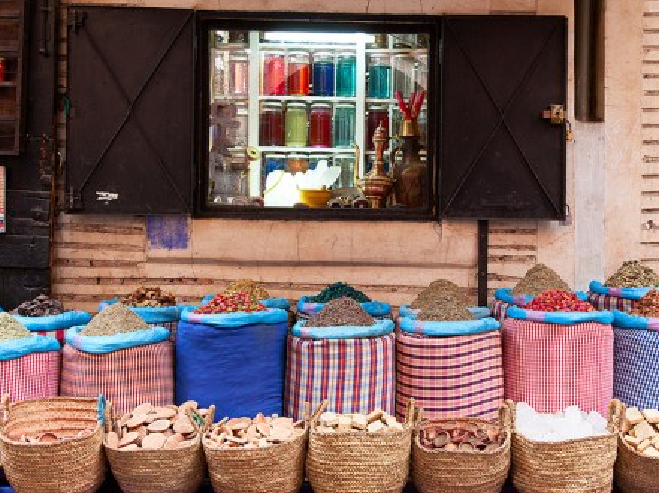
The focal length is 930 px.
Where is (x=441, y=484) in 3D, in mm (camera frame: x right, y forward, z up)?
(442, 3647, -940)

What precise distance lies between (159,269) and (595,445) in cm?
351

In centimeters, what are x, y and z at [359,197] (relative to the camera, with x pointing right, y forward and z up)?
(21, 641, 33)

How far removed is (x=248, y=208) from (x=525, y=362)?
8.46 ft

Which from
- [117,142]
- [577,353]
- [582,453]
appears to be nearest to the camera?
[582,453]

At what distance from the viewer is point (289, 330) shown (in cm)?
469

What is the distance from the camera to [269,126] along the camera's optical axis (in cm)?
660

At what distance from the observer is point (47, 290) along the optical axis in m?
6.18

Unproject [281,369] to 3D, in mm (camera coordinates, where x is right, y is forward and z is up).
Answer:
(-228, 4459, -589)

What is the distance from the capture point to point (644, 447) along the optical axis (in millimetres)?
3720

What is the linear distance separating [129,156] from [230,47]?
40.5 inches

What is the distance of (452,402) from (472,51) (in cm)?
277

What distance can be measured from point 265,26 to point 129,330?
2.80 m

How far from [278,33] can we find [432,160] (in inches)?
53.5

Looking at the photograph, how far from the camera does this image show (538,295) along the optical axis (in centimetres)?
493

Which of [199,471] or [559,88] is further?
[559,88]

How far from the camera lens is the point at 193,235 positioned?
20.6 feet

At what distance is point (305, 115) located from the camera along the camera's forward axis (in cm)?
663

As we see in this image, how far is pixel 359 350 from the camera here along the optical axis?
421 cm

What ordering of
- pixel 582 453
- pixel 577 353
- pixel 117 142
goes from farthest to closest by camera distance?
pixel 117 142, pixel 577 353, pixel 582 453

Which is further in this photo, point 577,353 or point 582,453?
point 577,353

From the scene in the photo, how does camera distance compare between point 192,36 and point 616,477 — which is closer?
point 616,477

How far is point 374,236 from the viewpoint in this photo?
6.24 m
